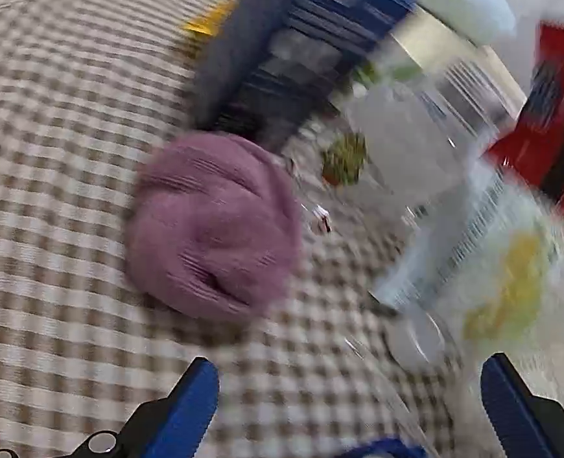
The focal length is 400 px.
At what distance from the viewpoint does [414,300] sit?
0.224 meters

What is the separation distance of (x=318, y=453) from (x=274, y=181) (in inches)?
4.64

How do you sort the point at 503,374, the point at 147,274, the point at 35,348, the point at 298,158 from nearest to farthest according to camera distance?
1. the point at 503,374
2. the point at 35,348
3. the point at 147,274
4. the point at 298,158

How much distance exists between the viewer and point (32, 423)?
0.105m

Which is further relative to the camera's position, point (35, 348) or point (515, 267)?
point (515, 267)

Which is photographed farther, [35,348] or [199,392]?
[35,348]

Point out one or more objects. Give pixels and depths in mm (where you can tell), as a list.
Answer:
- clear plastic cup (418, 341)
- green-and-yellow pouch (496, 268): 221 mm
- blue box (298, 29): 157 mm
- purple rolled cloth (214, 230): 149 mm

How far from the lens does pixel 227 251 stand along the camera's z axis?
0.483 feet

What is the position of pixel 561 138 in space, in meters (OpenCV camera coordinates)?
(0.126, -0.045, 0.148)

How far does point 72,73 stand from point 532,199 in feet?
0.955

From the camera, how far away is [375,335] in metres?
0.210

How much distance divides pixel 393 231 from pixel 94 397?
0.220 m

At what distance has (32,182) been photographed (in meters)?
0.153

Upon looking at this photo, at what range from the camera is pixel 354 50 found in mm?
162

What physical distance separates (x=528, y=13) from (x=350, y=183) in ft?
7.537

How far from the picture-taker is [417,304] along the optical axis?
22.4 cm

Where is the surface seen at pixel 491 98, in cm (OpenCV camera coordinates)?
(12.2, -8.1, 20.7)

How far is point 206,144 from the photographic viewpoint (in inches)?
6.46
